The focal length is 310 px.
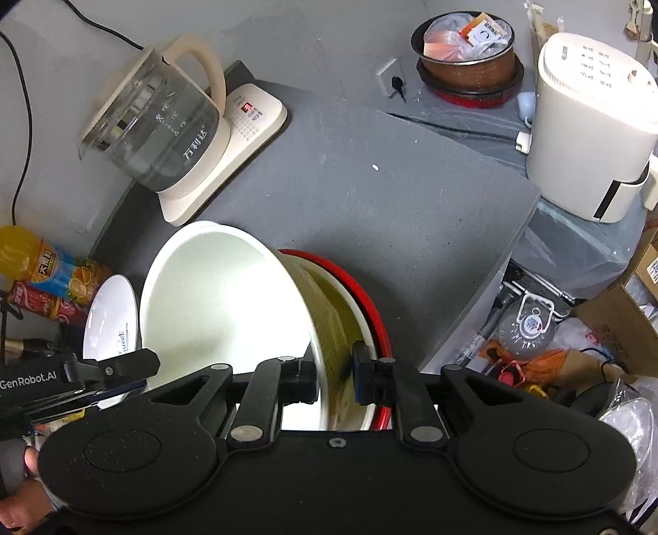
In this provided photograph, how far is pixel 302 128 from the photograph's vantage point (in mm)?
346

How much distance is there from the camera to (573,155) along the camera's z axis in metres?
0.297

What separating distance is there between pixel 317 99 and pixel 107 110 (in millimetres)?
260

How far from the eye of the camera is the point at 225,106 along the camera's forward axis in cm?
40.0

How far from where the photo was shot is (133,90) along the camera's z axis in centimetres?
22.2

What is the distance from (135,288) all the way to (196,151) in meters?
0.234

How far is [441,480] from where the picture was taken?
0.042 meters

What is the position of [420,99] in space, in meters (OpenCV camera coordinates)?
(0.186, -0.382, 0.588)

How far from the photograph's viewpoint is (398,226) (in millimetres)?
256

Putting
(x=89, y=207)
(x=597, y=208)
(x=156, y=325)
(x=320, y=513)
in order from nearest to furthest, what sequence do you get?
(x=320, y=513), (x=156, y=325), (x=597, y=208), (x=89, y=207)

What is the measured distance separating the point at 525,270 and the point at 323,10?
2.377ft

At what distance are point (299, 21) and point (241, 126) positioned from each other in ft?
0.988

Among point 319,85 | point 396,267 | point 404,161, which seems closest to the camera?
point 396,267

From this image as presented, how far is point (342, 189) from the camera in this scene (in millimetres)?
292

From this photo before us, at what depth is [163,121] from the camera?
0.876 ft

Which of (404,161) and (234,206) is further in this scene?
(234,206)

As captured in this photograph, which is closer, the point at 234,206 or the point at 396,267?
the point at 396,267

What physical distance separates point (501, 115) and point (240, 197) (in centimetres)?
52.9

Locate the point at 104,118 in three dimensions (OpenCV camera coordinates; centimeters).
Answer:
(-24.2, -15.8, 21.8)

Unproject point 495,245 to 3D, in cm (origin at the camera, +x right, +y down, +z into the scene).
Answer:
(12.5, -2.0, 21.8)

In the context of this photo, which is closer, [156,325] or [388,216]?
[156,325]

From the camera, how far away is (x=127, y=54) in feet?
0.941

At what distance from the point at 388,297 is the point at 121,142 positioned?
1.068ft
